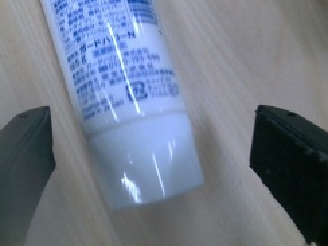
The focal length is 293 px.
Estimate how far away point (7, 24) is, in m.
0.136
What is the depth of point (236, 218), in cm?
12.8
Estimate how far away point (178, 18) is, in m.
0.137
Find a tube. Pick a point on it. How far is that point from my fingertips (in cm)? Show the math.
Where the fingertips would meet: at (148, 128), depth ≈ 11.2 cm
Tube: at (117, 72), depth ≈ 9.9 cm
Forward = object depth - fingertip depth = 9.9 - 11.2 = -1.3 cm
Right of the fingertips ≈ -1.2 cm
Down from the fingertips ≈ -2.0 cm
Straight-line distance = √(forward² + right² + down²) = √((-1.3)² + (-1.2)² + (-2.0)²) = 2.7 cm
